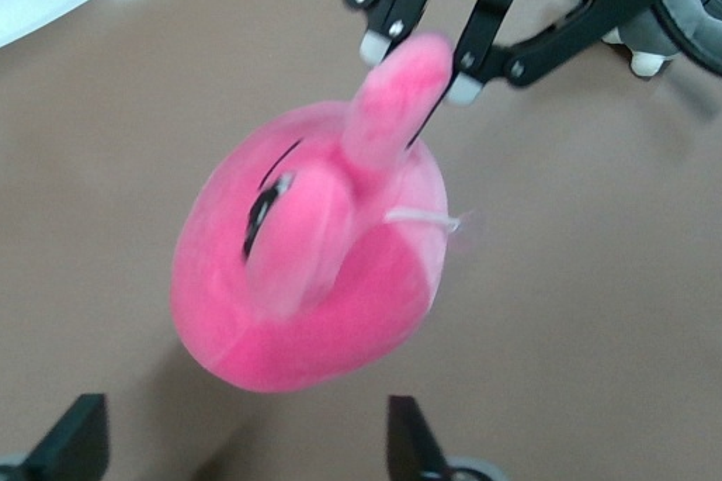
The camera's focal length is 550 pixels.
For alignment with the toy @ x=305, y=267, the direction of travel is right.
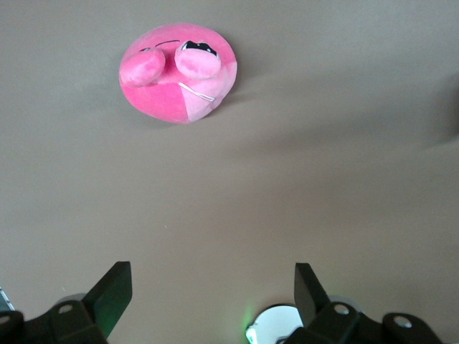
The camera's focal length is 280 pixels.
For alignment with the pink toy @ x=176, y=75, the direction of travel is left.
